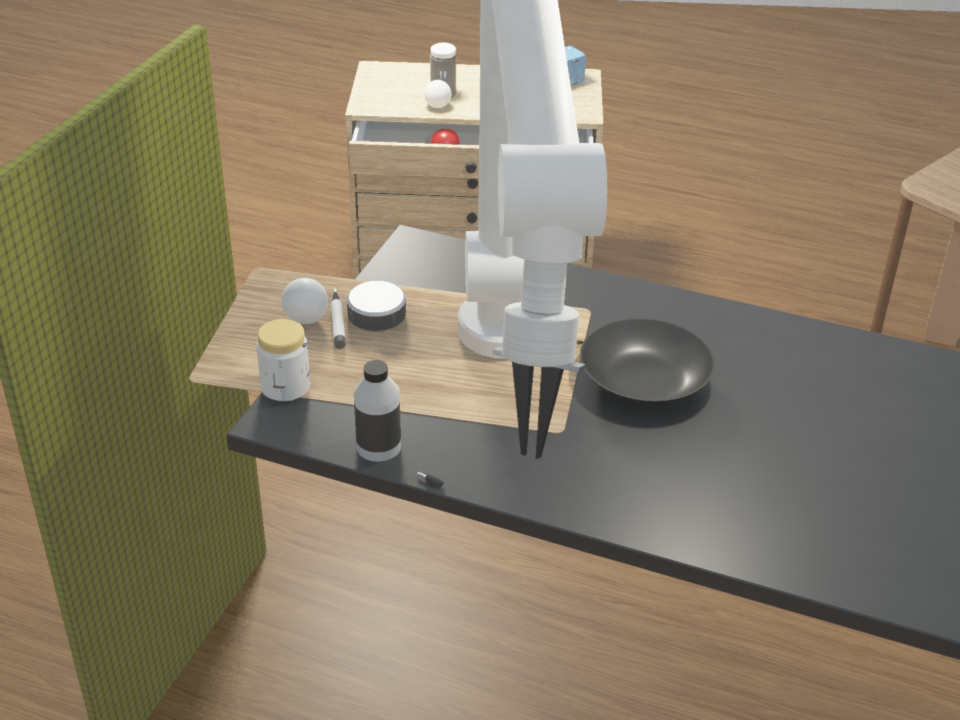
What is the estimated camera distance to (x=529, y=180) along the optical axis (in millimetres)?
1384

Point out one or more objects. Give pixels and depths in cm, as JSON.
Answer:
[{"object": "marker", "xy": [337, 322], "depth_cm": 193.5}, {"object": "ball", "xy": [304, 301], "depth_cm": 191.1}]

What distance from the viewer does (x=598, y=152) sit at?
55.18 inches

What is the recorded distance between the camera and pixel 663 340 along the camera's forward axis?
1913 millimetres

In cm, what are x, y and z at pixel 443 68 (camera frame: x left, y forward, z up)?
(8.8, 327.1, 70.3)

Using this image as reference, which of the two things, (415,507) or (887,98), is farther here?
(887,98)

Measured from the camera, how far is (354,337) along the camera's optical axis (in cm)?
193.4

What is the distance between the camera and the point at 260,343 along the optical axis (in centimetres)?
177.1

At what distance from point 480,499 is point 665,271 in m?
2.085

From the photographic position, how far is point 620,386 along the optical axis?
6.074 feet

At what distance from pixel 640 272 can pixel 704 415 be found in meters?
1.874

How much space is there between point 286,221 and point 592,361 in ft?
6.945

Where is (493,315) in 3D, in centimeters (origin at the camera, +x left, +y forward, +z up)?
(-1.9, 188.5, 6.2)

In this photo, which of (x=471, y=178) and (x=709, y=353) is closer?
(x=709, y=353)

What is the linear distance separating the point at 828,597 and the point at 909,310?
2.140 m

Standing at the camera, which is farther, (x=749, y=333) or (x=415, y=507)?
(x=415, y=507)

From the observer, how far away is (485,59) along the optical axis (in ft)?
5.593

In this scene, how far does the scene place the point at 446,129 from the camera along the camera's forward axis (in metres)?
3.272
